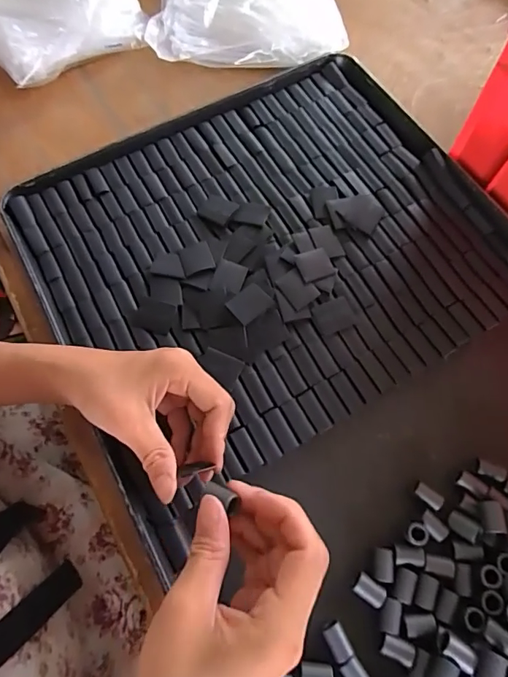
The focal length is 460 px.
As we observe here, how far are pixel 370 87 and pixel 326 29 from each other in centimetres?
8.9

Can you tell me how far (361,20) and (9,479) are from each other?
0.631 m

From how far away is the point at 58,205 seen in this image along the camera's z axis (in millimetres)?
407

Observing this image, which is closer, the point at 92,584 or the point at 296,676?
the point at 296,676

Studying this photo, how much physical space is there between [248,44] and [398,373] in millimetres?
382

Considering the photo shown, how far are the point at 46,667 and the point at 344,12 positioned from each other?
2.353ft

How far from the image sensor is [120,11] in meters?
0.480

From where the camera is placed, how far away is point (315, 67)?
18.60 inches

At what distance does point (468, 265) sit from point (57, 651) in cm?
45.0

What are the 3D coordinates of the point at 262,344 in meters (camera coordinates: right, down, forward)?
(0.005, 0.003, 0.363)

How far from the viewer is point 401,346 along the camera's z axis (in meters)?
0.375

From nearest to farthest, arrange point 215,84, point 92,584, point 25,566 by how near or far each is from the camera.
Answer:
1. point 25,566
2. point 92,584
3. point 215,84

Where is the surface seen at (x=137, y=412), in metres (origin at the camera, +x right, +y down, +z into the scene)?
(-0.075, 0.045, 0.290)

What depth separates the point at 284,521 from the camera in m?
0.248

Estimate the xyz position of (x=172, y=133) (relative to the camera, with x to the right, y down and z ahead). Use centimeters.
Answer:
(-8.3, -20.7, 44.0)

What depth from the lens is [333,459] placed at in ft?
1.166

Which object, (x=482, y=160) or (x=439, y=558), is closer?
(x=439, y=558)

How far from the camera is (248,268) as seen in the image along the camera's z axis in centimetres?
38.5

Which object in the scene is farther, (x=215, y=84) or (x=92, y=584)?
(x=215, y=84)

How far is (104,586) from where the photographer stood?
0.408 meters

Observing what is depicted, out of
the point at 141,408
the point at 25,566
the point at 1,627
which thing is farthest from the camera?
the point at 25,566

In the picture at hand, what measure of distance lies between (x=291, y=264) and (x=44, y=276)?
0.213 meters

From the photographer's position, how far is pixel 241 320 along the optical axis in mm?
363
